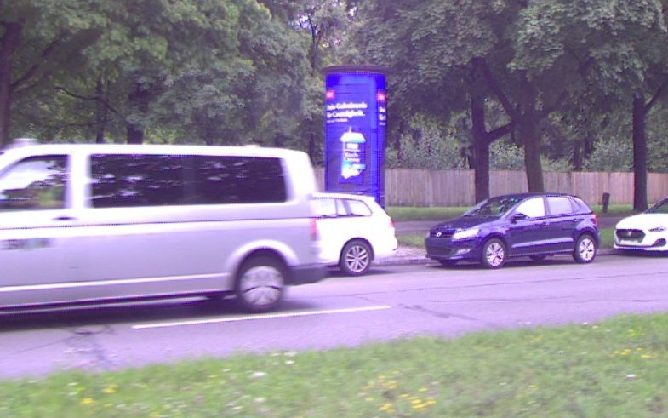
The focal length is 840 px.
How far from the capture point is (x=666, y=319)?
7060 mm

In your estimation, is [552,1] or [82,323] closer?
[82,323]

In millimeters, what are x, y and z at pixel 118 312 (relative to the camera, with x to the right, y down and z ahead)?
(-2414, 1108, 9702)

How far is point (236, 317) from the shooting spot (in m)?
9.49

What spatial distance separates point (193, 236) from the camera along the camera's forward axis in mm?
9712

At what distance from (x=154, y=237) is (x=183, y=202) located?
0.50 m

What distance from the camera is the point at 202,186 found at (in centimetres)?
971

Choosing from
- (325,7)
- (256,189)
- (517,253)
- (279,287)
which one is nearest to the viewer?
(256,189)

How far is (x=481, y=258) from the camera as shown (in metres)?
16.1

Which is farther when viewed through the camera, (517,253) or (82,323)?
(517,253)

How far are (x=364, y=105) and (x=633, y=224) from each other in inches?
273

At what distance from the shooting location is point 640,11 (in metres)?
17.4

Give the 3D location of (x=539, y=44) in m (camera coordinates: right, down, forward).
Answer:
(4.50, -3.43, 17.86)

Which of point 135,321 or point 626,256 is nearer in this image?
point 135,321

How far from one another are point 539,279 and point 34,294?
7.26 metres

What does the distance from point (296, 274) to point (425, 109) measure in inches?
863

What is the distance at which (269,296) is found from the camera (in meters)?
10.9

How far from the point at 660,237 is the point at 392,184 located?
22.0 metres

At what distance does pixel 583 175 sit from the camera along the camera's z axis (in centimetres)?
4615

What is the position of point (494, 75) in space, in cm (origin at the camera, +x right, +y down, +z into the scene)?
(527, -419, 2691)

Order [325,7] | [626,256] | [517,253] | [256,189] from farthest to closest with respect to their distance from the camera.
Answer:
1. [325,7]
2. [517,253]
3. [626,256]
4. [256,189]

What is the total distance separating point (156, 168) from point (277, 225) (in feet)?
5.17

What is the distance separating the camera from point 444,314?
29.7 feet
